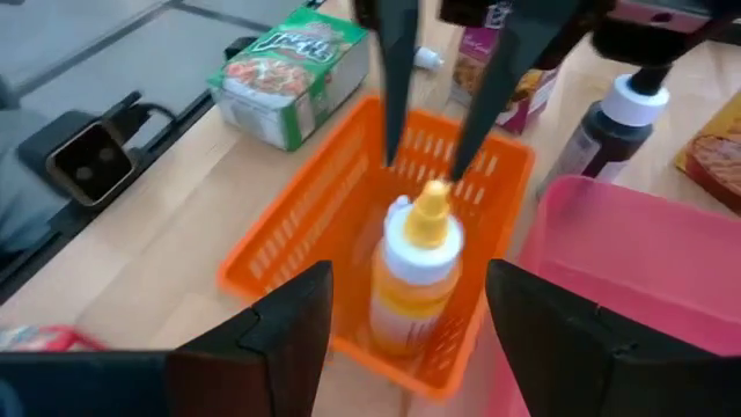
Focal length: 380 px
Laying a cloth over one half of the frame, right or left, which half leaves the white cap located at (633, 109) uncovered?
left
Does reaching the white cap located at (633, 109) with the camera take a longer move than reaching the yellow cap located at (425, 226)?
yes
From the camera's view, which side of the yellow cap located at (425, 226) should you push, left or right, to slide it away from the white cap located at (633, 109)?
right
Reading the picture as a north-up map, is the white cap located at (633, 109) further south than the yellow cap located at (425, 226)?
no
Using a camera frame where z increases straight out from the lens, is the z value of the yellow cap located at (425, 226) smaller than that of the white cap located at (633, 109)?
yes
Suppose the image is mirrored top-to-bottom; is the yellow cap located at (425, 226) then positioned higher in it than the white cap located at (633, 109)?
yes
